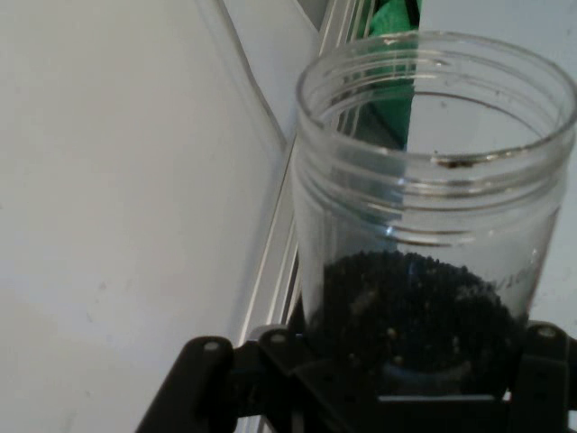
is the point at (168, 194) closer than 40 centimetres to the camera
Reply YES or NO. NO
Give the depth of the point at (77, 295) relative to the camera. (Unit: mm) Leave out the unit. 454
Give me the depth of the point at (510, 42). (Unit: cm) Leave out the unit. 55.3
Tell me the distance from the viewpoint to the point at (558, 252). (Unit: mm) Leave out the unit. 386
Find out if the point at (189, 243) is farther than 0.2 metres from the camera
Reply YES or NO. YES
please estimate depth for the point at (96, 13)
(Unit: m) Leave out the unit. 0.539
